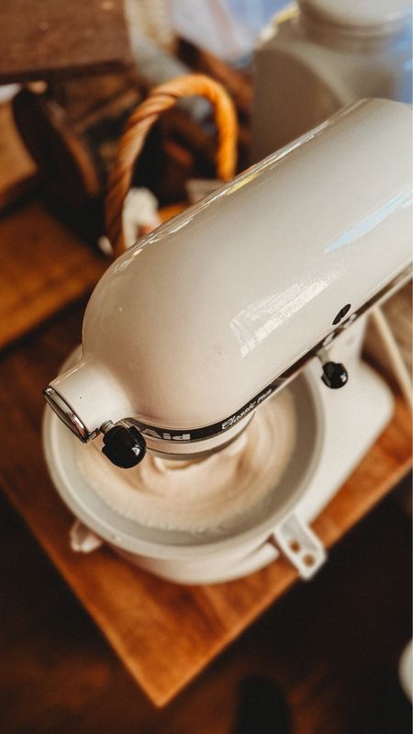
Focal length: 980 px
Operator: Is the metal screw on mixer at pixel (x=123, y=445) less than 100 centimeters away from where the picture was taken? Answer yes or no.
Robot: yes
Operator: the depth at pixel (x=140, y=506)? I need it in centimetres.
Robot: approx. 86.4 centimeters
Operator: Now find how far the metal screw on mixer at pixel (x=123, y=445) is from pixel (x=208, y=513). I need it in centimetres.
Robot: approx. 23.3 centimeters
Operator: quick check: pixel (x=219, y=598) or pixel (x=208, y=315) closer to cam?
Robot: pixel (x=208, y=315)
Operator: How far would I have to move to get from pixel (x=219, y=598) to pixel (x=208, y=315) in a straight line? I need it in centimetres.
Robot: approx. 39.7 centimeters
